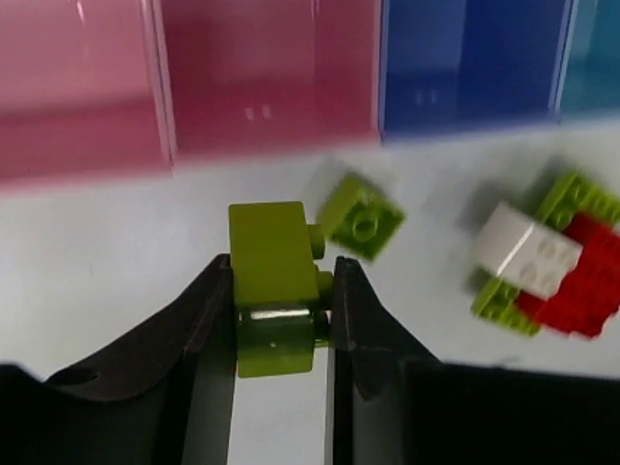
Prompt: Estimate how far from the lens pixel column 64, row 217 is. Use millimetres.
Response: It's roughly 263 mm from the lens.

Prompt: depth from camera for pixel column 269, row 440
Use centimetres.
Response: I'd estimate 36.5 cm.

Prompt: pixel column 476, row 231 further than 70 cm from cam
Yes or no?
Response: No

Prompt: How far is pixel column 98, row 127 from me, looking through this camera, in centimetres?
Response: 22.1 cm.

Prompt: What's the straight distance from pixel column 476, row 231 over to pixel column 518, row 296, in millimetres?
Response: It's about 43 mm.

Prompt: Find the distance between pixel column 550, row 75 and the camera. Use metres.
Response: Close to 0.219 m.

